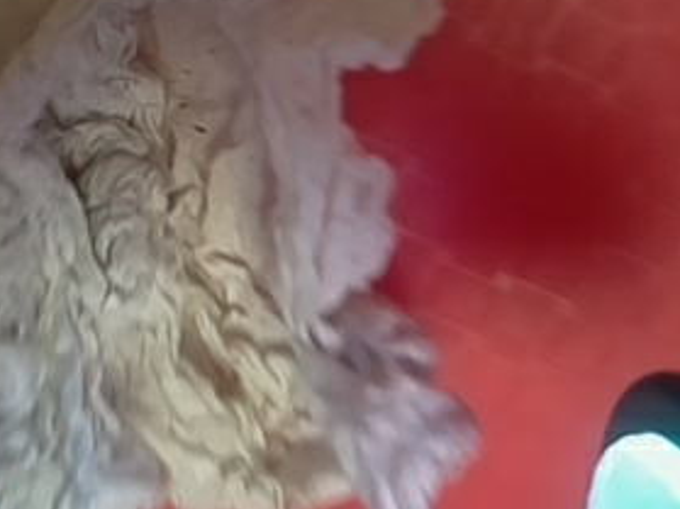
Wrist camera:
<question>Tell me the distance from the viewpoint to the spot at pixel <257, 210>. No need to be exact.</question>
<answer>roughly 8 centimeters</answer>
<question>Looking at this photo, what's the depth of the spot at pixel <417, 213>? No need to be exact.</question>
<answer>roughly 10 centimeters</answer>
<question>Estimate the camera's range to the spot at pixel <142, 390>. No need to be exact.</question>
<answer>roughly 8 centimeters</answer>
